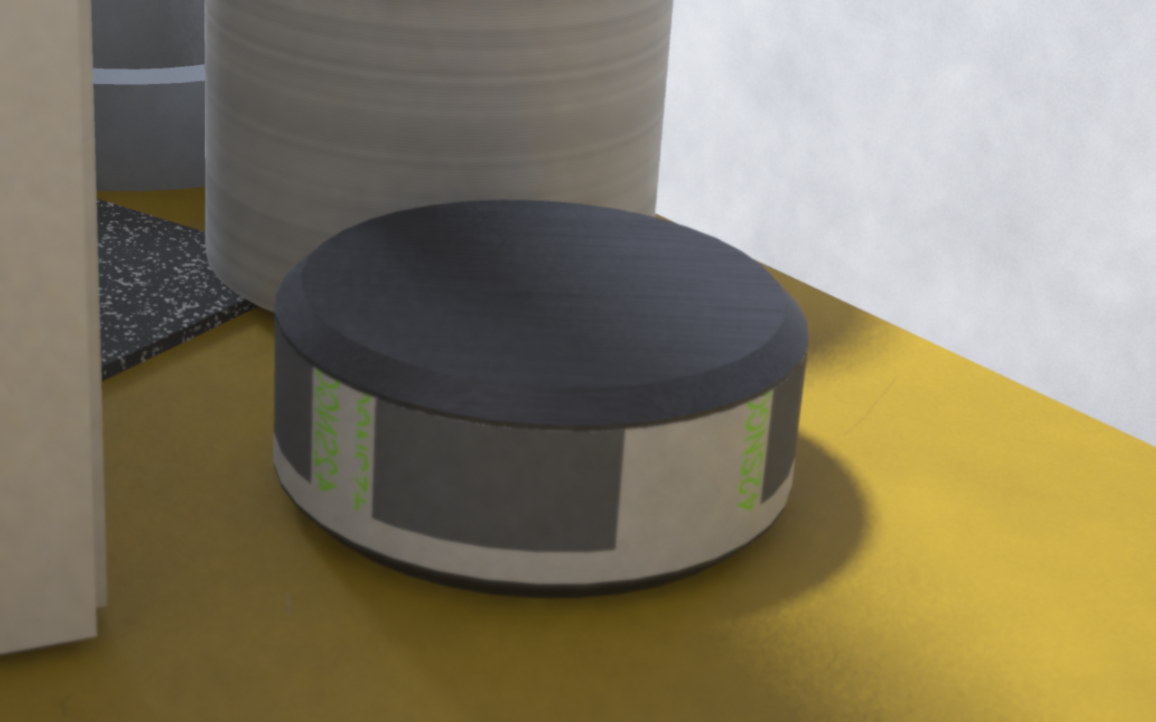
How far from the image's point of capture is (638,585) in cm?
32.8

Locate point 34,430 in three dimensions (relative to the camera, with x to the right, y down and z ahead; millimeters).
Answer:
(-72, 9, 289)

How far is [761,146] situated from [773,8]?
2.19 inches

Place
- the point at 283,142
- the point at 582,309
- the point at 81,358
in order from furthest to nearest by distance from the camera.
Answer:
the point at 283,142 → the point at 582,309 → the point at 81,358

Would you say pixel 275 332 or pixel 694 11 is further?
pixel 694 11

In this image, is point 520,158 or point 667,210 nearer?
point 520,158

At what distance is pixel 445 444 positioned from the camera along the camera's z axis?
1.035 feet

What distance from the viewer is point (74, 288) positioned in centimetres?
28.3

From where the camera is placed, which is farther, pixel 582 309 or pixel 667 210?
pixel 667 210

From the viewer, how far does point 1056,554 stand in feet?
1.15

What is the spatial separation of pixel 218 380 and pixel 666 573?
10.3 centimetres

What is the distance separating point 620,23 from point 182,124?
120 millimetres

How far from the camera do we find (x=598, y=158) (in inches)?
15.88

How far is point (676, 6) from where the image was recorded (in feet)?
2.91

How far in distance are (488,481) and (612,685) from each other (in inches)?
1.35

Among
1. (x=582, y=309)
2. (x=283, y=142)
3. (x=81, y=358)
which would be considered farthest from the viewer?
(x=283, y=142)

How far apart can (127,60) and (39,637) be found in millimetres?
275

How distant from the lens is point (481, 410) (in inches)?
12.32

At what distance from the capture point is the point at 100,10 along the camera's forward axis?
54.2 centimetres

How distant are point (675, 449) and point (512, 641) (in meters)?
0.04

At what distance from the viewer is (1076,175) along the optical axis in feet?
2.46

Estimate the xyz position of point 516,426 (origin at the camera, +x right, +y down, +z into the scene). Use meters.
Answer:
(-0.009, 0.009, 0.312)

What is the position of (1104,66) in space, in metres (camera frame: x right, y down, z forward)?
(0.175, -0.098, 0.730)
